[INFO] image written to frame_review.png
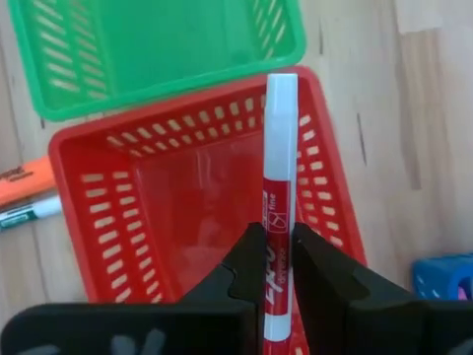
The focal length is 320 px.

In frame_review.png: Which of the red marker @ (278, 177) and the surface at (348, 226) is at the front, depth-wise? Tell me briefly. Looks like the red marker @ (278, 177).
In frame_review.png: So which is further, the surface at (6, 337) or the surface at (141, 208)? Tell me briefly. My answer is the surface at (141, 208).
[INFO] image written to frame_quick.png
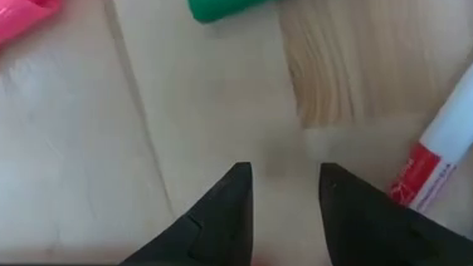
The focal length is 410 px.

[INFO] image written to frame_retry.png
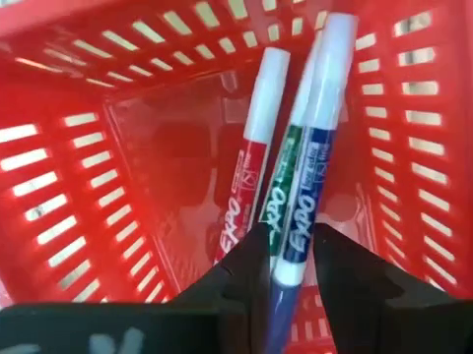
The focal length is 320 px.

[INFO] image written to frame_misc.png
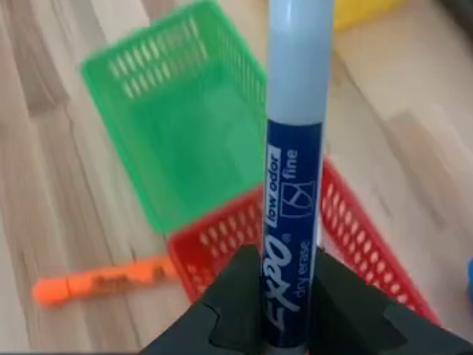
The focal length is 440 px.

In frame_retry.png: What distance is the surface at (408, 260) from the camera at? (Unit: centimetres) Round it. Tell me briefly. The surface at (408, 260) sits about 10 cm away.
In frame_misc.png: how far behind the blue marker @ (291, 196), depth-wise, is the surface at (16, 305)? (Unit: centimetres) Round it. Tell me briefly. The surface at (16, 305) is 25 cm farther back.
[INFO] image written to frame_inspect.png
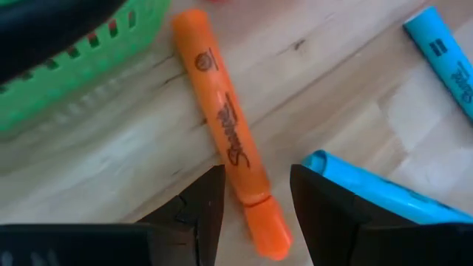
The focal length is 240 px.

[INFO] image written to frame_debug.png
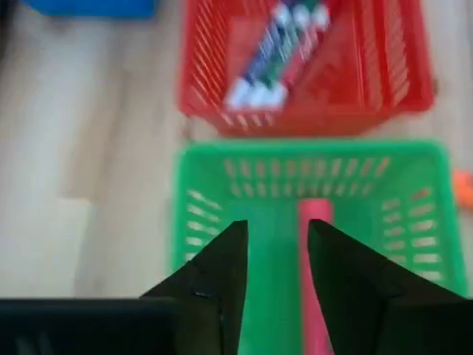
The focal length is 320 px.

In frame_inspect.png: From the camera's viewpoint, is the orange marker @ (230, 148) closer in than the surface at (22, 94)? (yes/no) no
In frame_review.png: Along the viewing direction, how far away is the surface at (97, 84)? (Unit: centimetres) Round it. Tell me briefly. 17 cm, roughly.
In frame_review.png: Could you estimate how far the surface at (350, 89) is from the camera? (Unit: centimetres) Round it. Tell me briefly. 18 cm or so.
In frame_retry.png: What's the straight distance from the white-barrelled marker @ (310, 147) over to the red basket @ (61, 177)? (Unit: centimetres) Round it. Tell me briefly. Best guess: 8 cm.
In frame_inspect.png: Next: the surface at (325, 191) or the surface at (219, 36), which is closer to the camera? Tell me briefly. That would be the surface at (325, 191).
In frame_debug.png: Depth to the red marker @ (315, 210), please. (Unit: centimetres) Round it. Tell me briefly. It's about 17 cm away.
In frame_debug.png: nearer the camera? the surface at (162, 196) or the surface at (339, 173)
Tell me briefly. The surface at (339, 173).
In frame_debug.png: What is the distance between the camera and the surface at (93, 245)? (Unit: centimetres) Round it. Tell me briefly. Somewhere near 19 cm.
